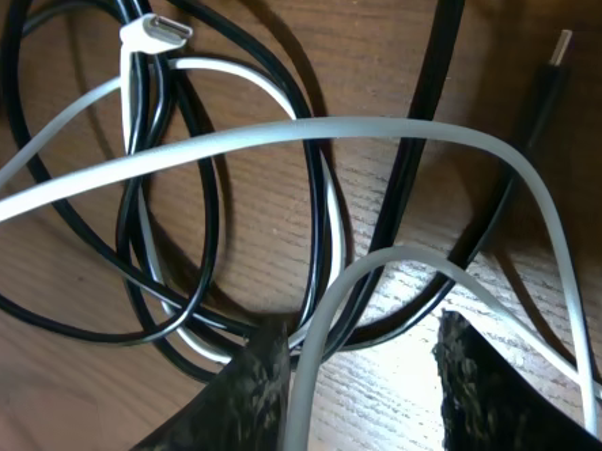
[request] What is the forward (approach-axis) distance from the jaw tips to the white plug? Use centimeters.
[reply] Close to 5.1 centimetres.
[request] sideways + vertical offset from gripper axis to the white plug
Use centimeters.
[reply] Shift 5.3 centimetres left and 6.4 centimetres up.
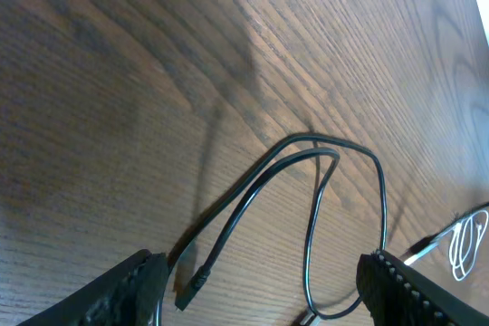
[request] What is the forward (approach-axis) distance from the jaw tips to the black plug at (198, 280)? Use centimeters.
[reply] Close to 5.4 centimetres.
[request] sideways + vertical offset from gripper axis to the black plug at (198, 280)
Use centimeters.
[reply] Shift 3.7 centimetres left and 6.6 centimetres down.
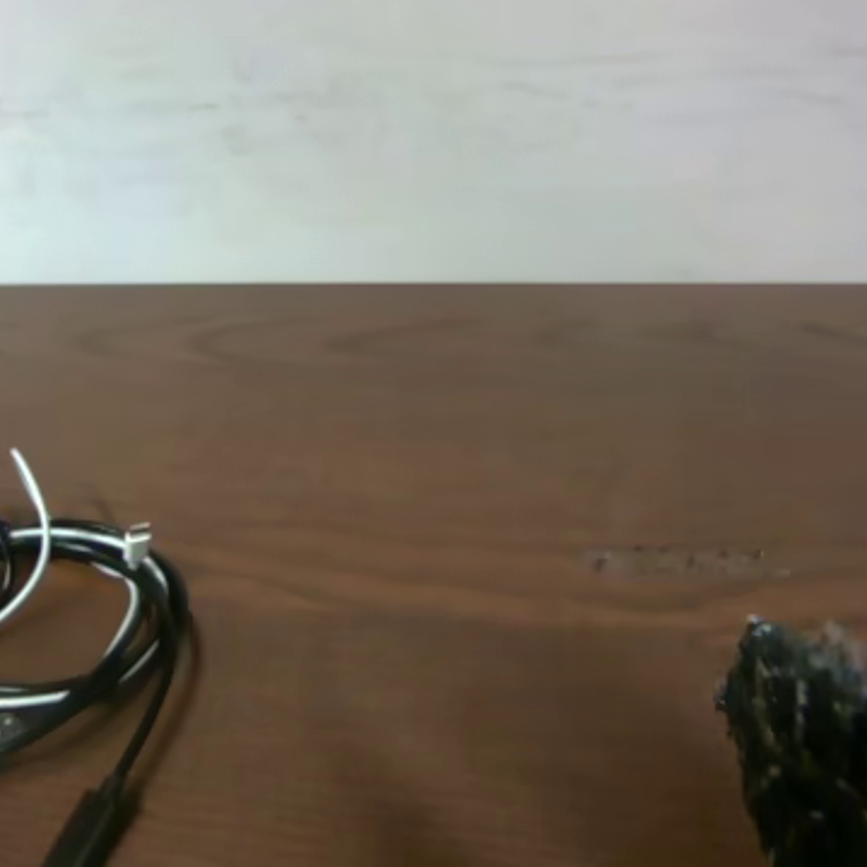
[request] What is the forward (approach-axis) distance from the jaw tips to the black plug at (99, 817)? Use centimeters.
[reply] Close to 10.4 centimetres.
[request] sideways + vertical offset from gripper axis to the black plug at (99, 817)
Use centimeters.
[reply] Shift 7.2 centimetres left and 14.7 centimetres down.
